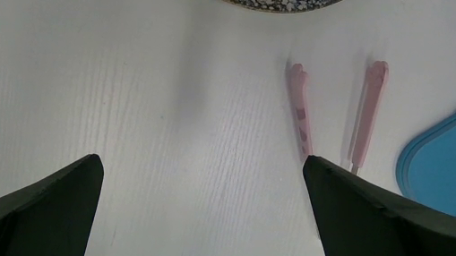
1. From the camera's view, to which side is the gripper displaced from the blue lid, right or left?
left
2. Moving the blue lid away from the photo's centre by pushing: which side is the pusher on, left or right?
left
